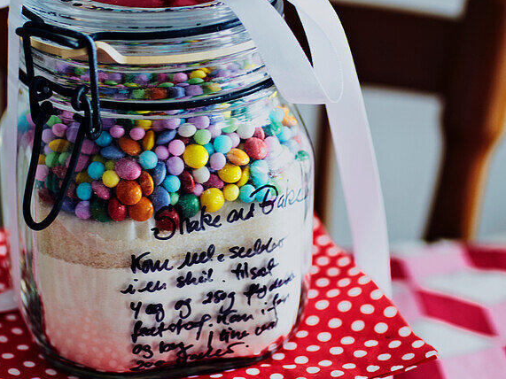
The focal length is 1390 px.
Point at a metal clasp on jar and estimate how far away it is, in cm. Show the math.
Position in the image: (48, 109)
Opposite edges: (43, 228), (63, 29)
Span in the image = √((63 - 43)² + (228 - 29)²) = 200 px
Actual span ≈ 7.3 cm
Depth = focal length · actual span / span in the image = 1390 · 7.3 / 200 = 50.7 cm
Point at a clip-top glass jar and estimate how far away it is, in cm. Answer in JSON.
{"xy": [155, 183], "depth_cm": 51.0}
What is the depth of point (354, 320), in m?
0.576
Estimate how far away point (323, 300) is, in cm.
59.3
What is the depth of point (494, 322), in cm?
71.6
